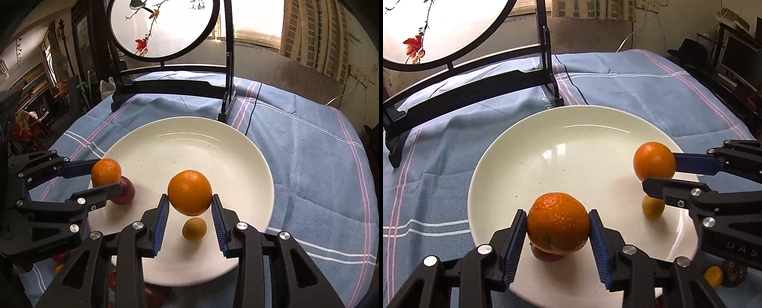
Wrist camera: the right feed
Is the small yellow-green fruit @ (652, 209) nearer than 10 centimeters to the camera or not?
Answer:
No.
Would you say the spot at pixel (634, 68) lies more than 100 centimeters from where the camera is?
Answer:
No.
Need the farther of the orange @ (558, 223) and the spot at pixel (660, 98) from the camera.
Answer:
The spot at pixel (660, 98) is the farther one.
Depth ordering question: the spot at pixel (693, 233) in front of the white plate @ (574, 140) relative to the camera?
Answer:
Yes.
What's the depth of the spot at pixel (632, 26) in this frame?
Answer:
Approximately 87.5 centimeters.
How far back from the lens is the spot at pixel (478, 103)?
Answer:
About 34.3 centimeters.
